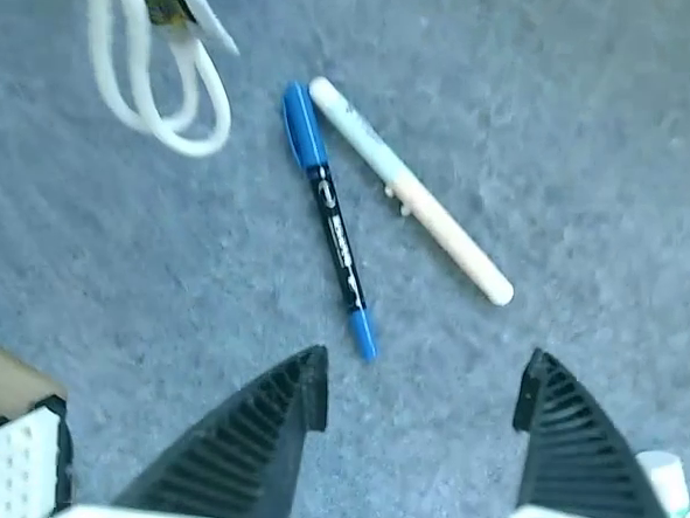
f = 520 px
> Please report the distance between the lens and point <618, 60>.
10.0 in, roughly.
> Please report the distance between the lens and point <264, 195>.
10.4 in, roughly.
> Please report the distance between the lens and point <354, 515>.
10.4 in, roughly.
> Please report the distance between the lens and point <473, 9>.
10.2 in, roughly.
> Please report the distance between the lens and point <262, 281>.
10.4 in, roughly.
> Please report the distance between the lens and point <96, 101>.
10.5 in, roughly.
